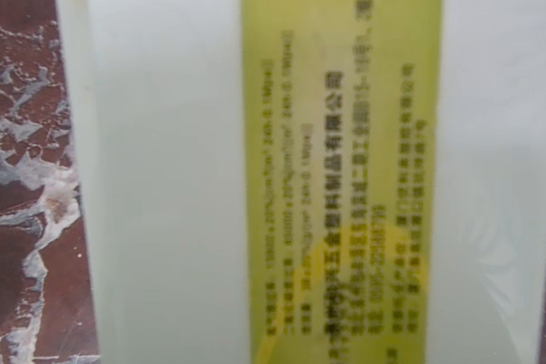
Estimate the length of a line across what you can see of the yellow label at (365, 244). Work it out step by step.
Physical span ≈ 3.0 cm
Edges: (249, 244), (429, 244)
Span in the image = 429 - 249 = 180 px
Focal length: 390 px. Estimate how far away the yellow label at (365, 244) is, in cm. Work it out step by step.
Depth = focal length × physical span / span in the image = 390 × 3.0 / 180 = 6.5 cm
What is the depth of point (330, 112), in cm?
6.1
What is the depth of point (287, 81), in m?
0.060
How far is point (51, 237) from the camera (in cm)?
16.3
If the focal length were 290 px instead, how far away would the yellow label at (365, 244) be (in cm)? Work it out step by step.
Depth = focal length × physical span / span in the image = 290 × 3.0 / 180 = 4.8 cm
